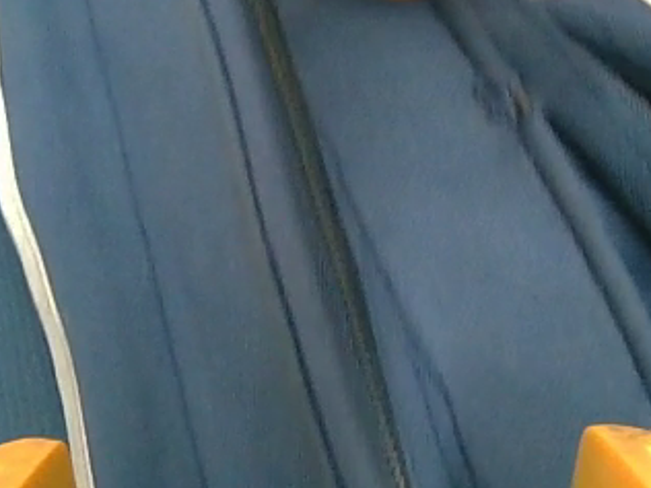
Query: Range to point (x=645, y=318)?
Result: Close to 13.7 cm.
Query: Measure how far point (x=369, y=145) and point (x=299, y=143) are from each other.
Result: It comes to 1.5 cm.
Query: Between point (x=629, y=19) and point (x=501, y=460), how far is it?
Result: Approximately 9.5 cm.
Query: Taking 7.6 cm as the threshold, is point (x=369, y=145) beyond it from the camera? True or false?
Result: True
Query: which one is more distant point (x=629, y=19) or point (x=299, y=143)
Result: Point (x=629, y=19), it's more distant.
